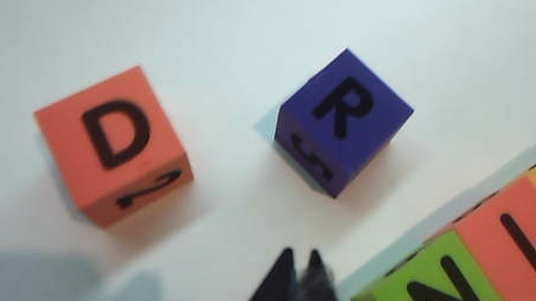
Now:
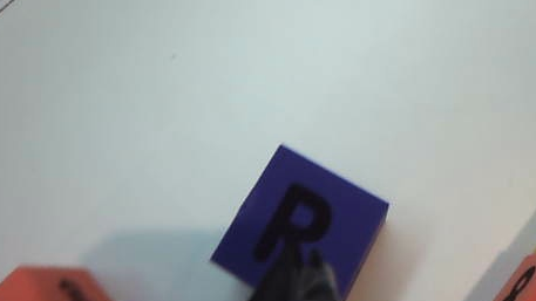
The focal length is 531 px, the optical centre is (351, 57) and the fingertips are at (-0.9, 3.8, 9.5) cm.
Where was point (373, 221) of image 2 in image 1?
[399, 120]
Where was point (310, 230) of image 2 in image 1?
[355, 109]
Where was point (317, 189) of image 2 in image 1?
[366, 86]
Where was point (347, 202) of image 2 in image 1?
[385, 101]
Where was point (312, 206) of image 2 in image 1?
[360, 95]
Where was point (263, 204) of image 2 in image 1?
[325, 84]
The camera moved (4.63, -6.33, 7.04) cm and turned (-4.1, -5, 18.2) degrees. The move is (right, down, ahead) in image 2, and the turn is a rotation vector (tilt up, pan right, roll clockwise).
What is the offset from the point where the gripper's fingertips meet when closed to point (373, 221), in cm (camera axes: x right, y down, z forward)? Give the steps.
In image 1: (399, 120)
Lens distortion: small
With the camera's turn undone = (399, 120) rotated by (4.1, 5, -18.2) degrees = (457, 57)
Parallax in y = 57 − 221 = -164 px
Pixels from centre = 57 − 57 = 0 px
Depth = (focal length × move down − pixels from centre × move ahead) ÷ parallax = (531 × (-6.33) − 0 × 7.04) ÷ (-164) = (-3361.23 − 0) ÷ (-164) = -3361.23 ÷ (-164) = 20.5 cm
Right of the camera = (x − centre x) × depth ÷ focal length = (373 − 351) × 20.5 ÷ 531 = 0.8 cm
Down from the camera = (y − centre y) × depth ÷ focal length = (221 − 57) × 20.5 ÷ 531 = 6.3 cm
From the fingertips = (right, down, depth) − fingertips = (0.8, 6.3, 20.5) − (-0.9, 3.8, 9.5) = (1.7, 2.5, 11.0) cm
Is that point where the fingertips would close? no
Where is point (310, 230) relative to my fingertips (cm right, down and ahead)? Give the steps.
In image 1: (355, 109)
Lens distortion: small
With the camera's turn undone = (355, 109) rotated by (4.1, 5, -18.2) degrees = (411, 60)
Parallax in y = 60 − 230 = -170 px
Pixels from centre = 60 − 57 = 3 px
Depth = (focal length × move down − pixels from centre × move ahead) ÷ parallax = (531 × (-6.33) − 3 × 7.04) ÷ (-170) = (-3361.23 − 21.12) ÷ (-170) = -3382.35 ÷ (-170) = 19.9 cm
Right of the camera = (x − centre x) × depth ÷ focal length = (310 − 351) × 19.9 ÷ 531 = -1.5 cm
Down from the camera = (y − centre y) × depth ÷ focal length = (230 − 57) × 19.9 ÷ 531 = 6.5 cm
From the fingertips = (right, down, depth) − fingertips = (-1.5, 6.5, 19.9) − (-0.9, 3.8, 9.5) = (-0.6, 2.7, 10.4) cm
Is that point where the fingertips would close? no
